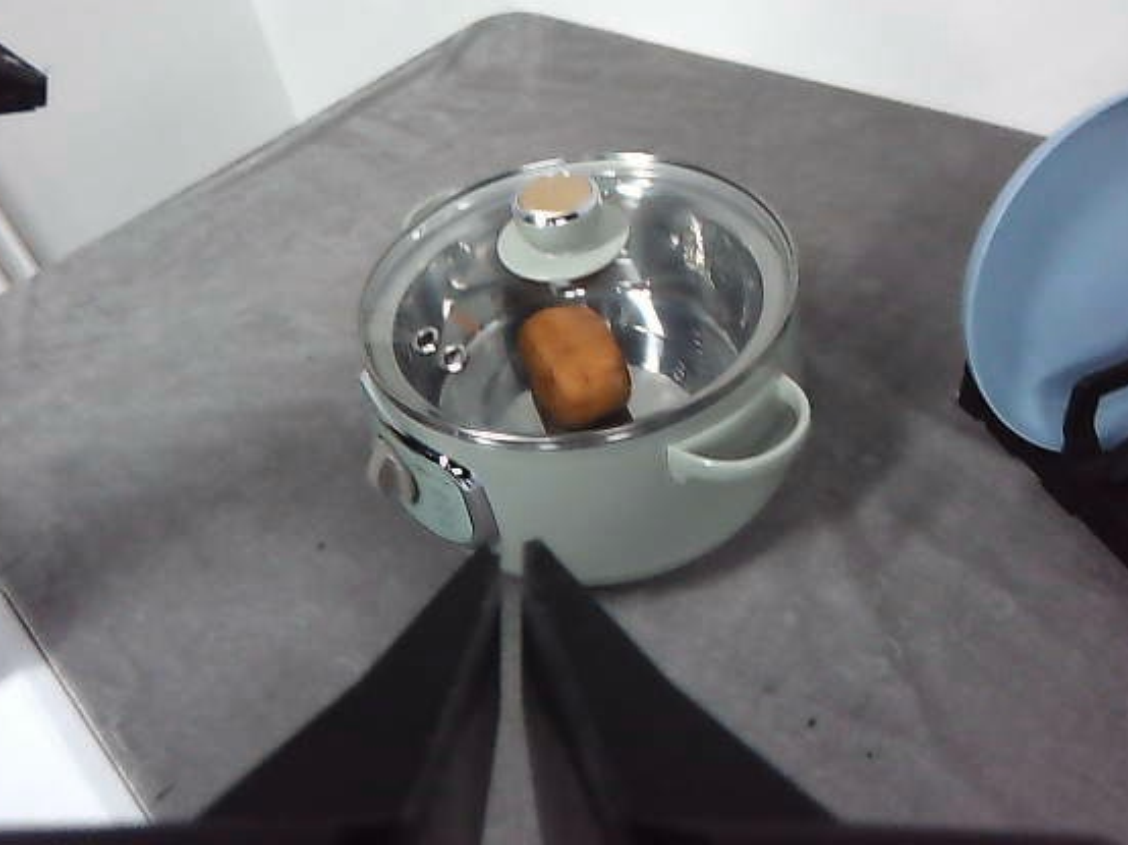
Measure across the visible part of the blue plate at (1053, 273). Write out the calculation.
Actual span: about 16.8 cm
Opposite edges: (1052, 135), (1052, 448)
Span in the image = 448 - 135 = 313 px
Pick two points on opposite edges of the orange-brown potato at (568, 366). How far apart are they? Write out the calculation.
Actual span: about 5.3 cm
Opposite edges: (530, 379), (617, 350)
Span in the image = sqrt((617 - 530)^2 + (379 - 350)^2) = 92 px
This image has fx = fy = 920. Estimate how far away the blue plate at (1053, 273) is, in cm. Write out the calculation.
Distance from the camera = focal length * actual span / span in the image = 920 * 16.8 / 313 = 49.4 cm
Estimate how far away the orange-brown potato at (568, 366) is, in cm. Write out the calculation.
Distance from the camera = focal length * actual span / span in the image = 920 * 5.3 / 92 = 53.0 cm
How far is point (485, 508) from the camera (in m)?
0.459
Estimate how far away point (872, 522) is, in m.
0.517
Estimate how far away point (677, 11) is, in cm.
94.4
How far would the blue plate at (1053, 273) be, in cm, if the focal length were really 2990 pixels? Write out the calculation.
Distance from the camera = focal length * actual span / span in the image = 2990 * 16.8 / 313 = 160.5 cm
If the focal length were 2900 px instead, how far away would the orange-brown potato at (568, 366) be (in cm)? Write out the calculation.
Distance from the camera = focal length * actual span / span in the image = 2900 * 5.3 / 92 = 167.1 cm
